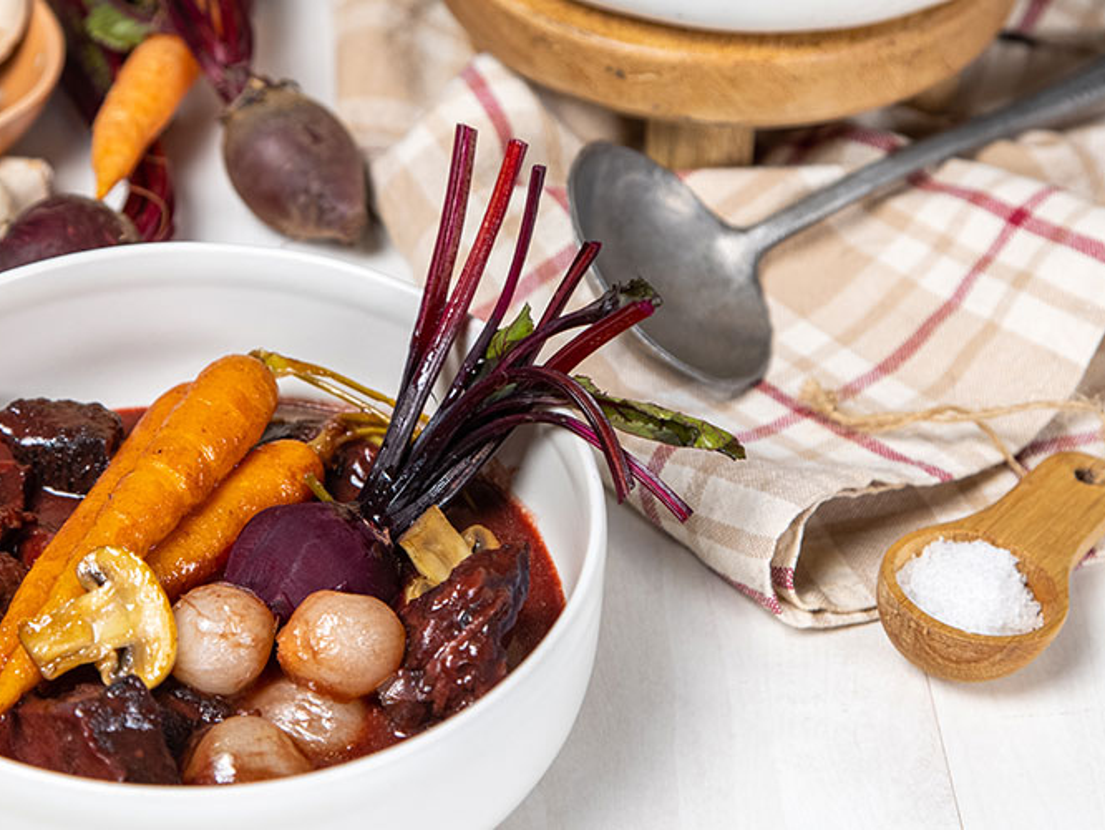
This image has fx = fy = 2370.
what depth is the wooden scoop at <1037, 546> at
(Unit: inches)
22.7

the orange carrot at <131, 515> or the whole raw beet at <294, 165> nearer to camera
orange carrot

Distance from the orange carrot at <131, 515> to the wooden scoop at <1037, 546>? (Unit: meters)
0.223

